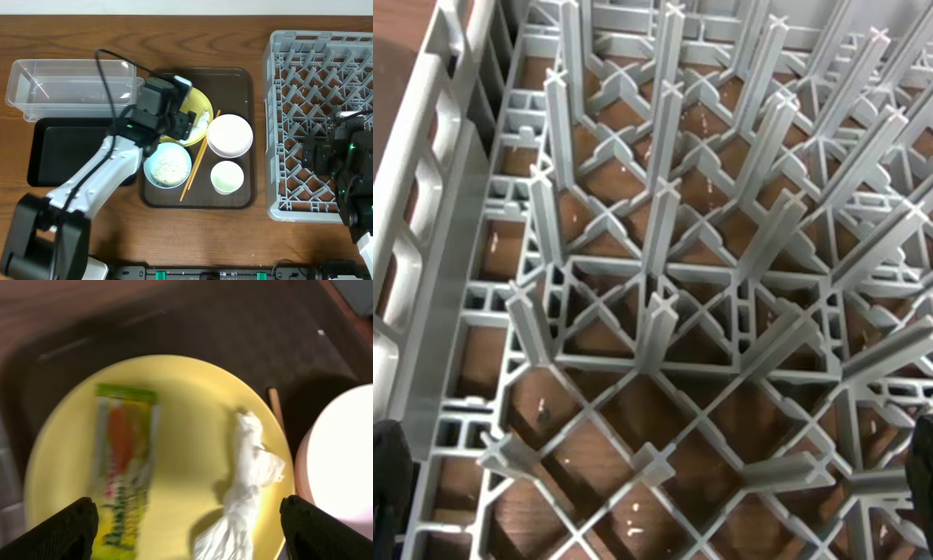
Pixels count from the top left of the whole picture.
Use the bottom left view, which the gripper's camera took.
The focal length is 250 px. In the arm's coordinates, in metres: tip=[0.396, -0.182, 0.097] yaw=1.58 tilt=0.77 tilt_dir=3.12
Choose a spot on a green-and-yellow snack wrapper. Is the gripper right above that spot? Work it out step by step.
Green-and-yellow snack wrapper: pixel (123, 474)
Spot straight below the gripper: (181, 505)
Error right in the picture: about -0.043 m
Error up in the picture: about 0.021 m
Picture right, in the arm's axes = (cos(yaw), sin(yaw)) = (cos(1.58), sin(1.58)) = (-0.009, 1.000)
Picture up, in the arm's axes = (-sin(yaw), cos(yaw)) = (-1.000, -0.009)
Move = error right * picture right + error up * picture up = -0.043 * (-0.009, 1.000) + 0.021 * (-1.000, -0.009) = (-0.021, -0.043) m
Goal = tip + move = (0.396, -0.182) + (-0.021, -0.043) = (0.375, -0.225) m
Length of the move = sqrt((-0.021)^2 + (-0.043)^2) = 0.048 m
Lined up (within 0.02 m)? 0.048 >= 0.02, so no
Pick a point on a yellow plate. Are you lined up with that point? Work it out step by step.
Yellow plate: pixel (185, 397)
Spot straight below the gripper: (181, 505)
Error right in the picture: about 0.002 m
Error up in the picture: about 0.085 m
Picture right, in the arm's axes = (cos(yaw), sin(yaw)) = (cos(1.58), sin(1.58)) = (-0.009, 1.000)
Picture up, in the arm's axes = (-sin(yaw), cos(yaw)) = (-1.000, -0.009)
Move = error right * picture right + error up * picture up = 0.002 * (-0.009, 1.000) + 0.085 * (-1.000, -0.009) = (-0.085, 0.001) m
Goal = tip + move = (0.396, -0.182) + (-0.085, 0.001) = (0.311, -0.181) m
Length of the move = sqrt((-0.085)^2 + 0.001^2) = 0.085 m
Lined up (within 0.02 m)? 0.085 >= 0.02, so no
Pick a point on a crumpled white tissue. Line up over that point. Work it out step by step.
Crumpled white tissue: pixel (247, 481)
Spot straight below the gripper: (181, 505)
Error right in the picture: about 0.045 m
Error up in the picture: about 0.016 m
Picture right, in the arm's axes = (cos(yaw), sin(yaw)) = (cos(1.58), sin(1.58)) = (-0.009, 1.000)
Picture up, in the arm's axes = (-sin(yaw), cos(yaw)) = (-1.000, -0.009)
Move = error right * picture right + error up * picture up = 0.045 * (-0.009, 1.000) + 0.016 * (-1.000, -0.009) = (-0.016, 0.045) m
Goal = tip + move = (0.396, -0.182) + (-0.016, 0.045) = (0.380, -0.137) m
Length of the move = sqrt((-0.016)^2 + 0.045^2) = 0.048 m
Lined up before moving (within 0.02 m)? 0.048 >= 0.02, so no
